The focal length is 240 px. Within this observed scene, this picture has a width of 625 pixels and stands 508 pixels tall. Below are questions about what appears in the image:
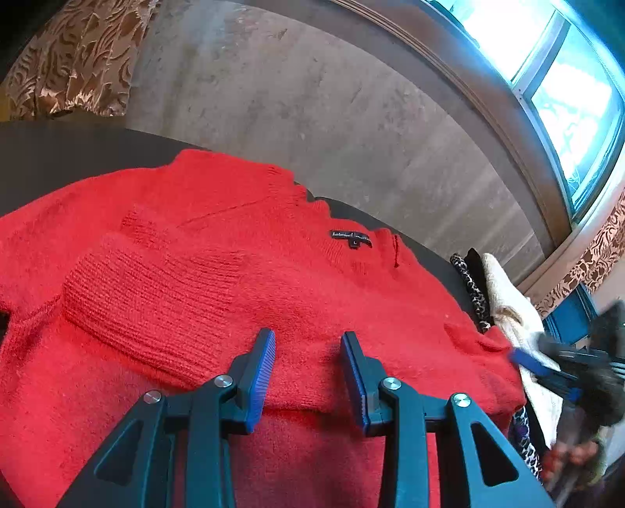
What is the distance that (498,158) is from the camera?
1.305 feet

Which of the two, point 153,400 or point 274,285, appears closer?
point 153,400

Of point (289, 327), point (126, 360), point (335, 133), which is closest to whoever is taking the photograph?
point (126, 360)

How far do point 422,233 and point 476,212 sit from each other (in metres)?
0.168

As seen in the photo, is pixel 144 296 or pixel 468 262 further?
pixel 468 262

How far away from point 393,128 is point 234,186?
0.339 metres

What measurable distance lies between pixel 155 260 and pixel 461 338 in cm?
26.3

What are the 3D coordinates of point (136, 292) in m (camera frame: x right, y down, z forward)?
(-0.085, 0.012, 0.096)

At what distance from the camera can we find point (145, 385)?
79 mm

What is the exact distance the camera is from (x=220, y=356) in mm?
99

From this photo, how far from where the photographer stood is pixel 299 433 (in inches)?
3.89

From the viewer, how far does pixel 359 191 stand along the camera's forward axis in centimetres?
46.5

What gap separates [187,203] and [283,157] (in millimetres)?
297

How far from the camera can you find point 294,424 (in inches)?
4.00

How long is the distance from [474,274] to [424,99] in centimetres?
34.0

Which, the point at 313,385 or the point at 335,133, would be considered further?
the point at 335,133

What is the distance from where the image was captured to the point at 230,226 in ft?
0.536

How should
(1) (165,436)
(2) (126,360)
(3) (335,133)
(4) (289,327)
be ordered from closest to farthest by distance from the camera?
(1) (165,436) < (2) (126,360) < (4) (289,327) < (3) (335,133)

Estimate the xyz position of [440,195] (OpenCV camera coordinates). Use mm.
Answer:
(298, -162, 472)

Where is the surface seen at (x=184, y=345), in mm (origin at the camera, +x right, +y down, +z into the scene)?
(-56, 35, 94)

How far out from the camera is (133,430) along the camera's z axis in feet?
0.150

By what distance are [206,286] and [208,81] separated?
377mm

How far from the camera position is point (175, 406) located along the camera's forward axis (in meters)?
0.064
